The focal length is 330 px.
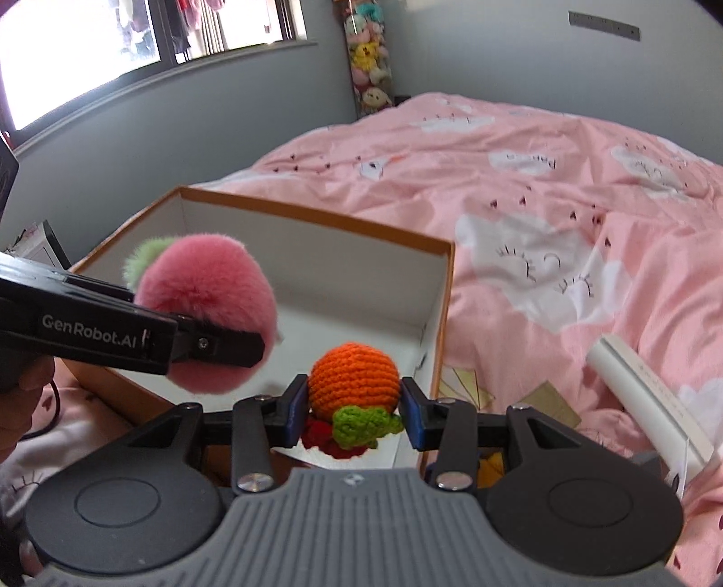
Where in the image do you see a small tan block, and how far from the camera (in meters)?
(549,402), 0.208 meters

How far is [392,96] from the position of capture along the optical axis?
6.642ft

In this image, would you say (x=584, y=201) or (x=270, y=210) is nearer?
(x=270, y=210)

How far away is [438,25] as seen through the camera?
153.0 cm

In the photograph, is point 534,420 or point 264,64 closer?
point 534,420

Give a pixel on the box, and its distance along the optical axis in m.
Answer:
[316,212], 0.314 m

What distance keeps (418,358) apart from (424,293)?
0.066 meters

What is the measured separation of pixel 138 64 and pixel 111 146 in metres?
0.464

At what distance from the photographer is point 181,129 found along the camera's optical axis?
4.034 ft

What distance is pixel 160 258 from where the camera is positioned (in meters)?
0.143

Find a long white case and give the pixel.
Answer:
(651, 398)

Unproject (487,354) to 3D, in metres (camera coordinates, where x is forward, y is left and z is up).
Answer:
(0.292, -0.121, -0.046)

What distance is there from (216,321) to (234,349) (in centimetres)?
1.5

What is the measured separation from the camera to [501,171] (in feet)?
1.885

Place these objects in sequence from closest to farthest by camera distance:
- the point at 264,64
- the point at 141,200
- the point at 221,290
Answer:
the point at 221,290, the point at 141,200, the point at 264,64

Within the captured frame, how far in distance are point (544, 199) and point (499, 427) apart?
17.21 inches

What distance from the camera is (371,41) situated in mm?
1686

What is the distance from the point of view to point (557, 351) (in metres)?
0.284

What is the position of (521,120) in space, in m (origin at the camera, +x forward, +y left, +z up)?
(0.682, -0.412, 0.456)

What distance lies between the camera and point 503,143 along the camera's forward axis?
643 millimetres
